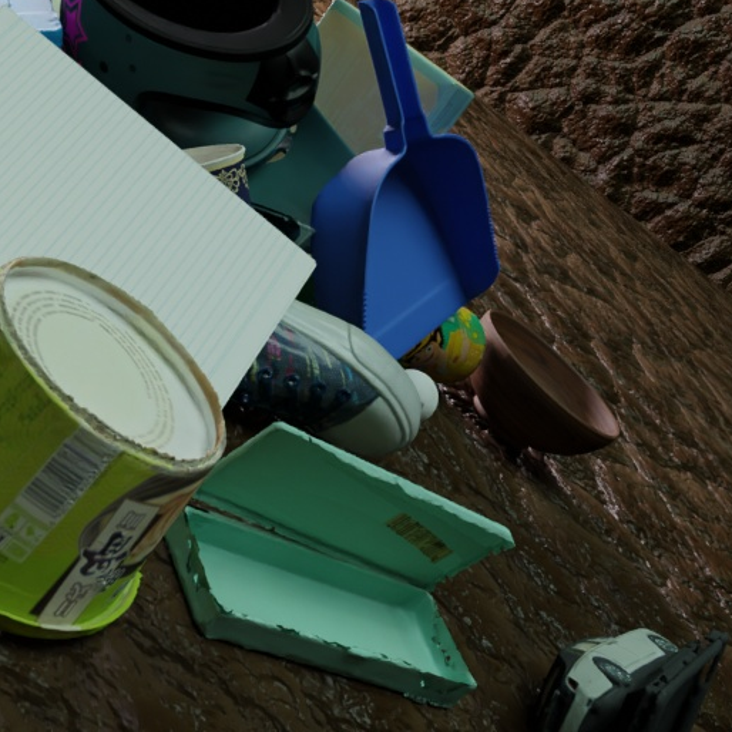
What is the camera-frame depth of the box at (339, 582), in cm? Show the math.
Edge pixels: (165, 542), (447, 628)
Real span across the view ~ 14.7 cm
Span in the image = sqrt((447 - 165)**2 + (628 - 542)**2) = 295 px
Focal length ~ 1310 px
Depth = focal length * real span / span in the image = 1310 * 14.7 / 295 = 65.3 cm
